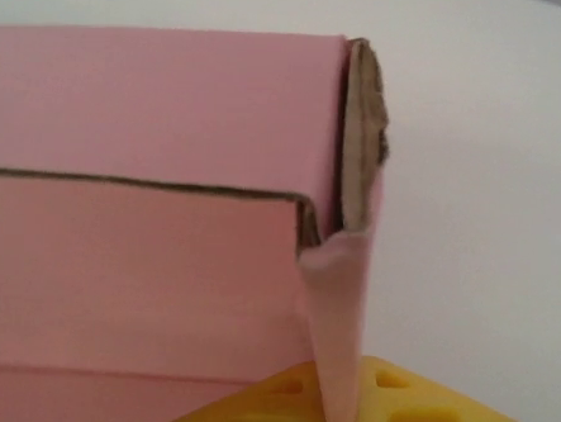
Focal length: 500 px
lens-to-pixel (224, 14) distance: 0.34 m
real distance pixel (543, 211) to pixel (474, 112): 0.08 m
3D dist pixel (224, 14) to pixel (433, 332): 0.24 m
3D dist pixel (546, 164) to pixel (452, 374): 0.15 m
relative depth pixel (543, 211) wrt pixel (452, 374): 0.05 m
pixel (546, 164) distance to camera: 0.29 m
